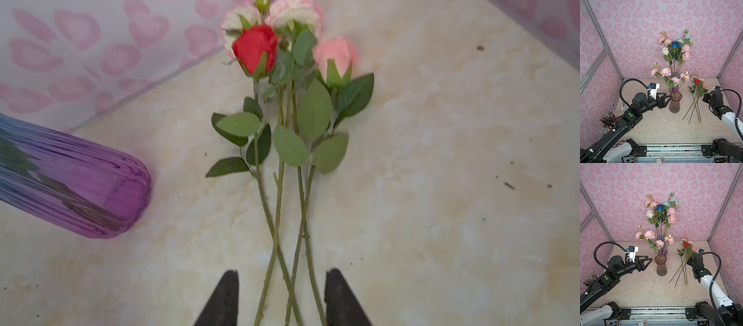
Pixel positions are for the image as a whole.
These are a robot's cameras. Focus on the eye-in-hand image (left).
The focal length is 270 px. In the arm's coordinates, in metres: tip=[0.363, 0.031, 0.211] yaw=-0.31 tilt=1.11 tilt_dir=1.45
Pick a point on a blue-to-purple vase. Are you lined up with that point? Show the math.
Blue-to-purple vase: pixel (32, 176)
Going straight down, the gripper lands at: (353, 313)
Gap right in the picture ≈ -0.271 m
Gap up in the picture ≈ 0.106 m
Picture right, in the arm's axes = (cos(yaw), sin(yaw)) = (cos(-0.31), sin(-0.31)) = (0.952, -0.305)
Picture up, in the arm's axes = (-sin(yaw), cos(yaw)) = (0.305, 0.952)
Move = gap right * picture right + gap up * picture up = -0.271 * (0.952, -0.305) + 0.106 * (0.305, 0.952) = (-0.226, 0.184) m
New position = tip + move = (0.363, 0.031) + (-0.226, 0.184) = (0.137, 0.215) m
Length of the move = sqrt((-0.226)^2 + 0.184^2) = 0.291 m
Lined up (within 0.02 m)? 0.291 >= 0.02, so no
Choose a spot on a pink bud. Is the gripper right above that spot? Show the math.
Pink bud: pixel (334, 54)
Going straight down, the gripper lands at: (353, 313)
Gap right in the picture ≈ 0.025 m (as if seen from straight overhead; perspective puts the point's pixel left of the landing spot)
Gap up in the picture ≈ 0.236 m
Picture right, in the arm's axes = (cos(yaw), sin(yaw)) = (cos(-0.31), sin(-0.31)) = (0.952, -0.305)
Picture up, in the arm's axes = (-sin(yaw), cos(yaw)) = (0.305, 0.952)
Move = gap right * picture right + gap up * picture up = 0.025 * (0.952, -0.305) + 0.236 * (0.305, 0.952) = (0.096, 0.217) m
New position = tip + move = (0.363, 0.031) + (0.096, 0.217) = (0.459, 0.248) m
Length of the move = sqrt(0.096^2 + 0.217^2) = 0.237 m
Lined up (within 0.02 m)? 0.237 >= 0.02, so no
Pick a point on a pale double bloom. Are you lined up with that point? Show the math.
Pale double bloom: pixel (288, 10)
Going straight down, the gripper lands at: (353, 313)
Gap right in the picture ≈ -0.018 m
Gap up in the picture ≈ 0.291 m
Picture right, in the arm's axes = (cos(yaw), sin(yaw)) = (cos(-0.31), sin(-0.31)) = (0.952, -0.305)
Picture up, in the arm's axes = (-sin(yaw), cos(yaw)) = (0.305, 0.952)
Move = gap right * picture right + gap up * picture up = -0.018 * (0.952, -0.305) + 0.291 * (0.305, 0.952) = (0.072, 0.283) m
New position = tip + move = (0.363, 0.031) + (0.072, 0.283) = (0.435, 0.314) m
Length of the move = sqrt(0.072^2 + 0.283^2) = 0.292 m
Lined up (within 0.02 m)? 0.292 >= 0.02, so no
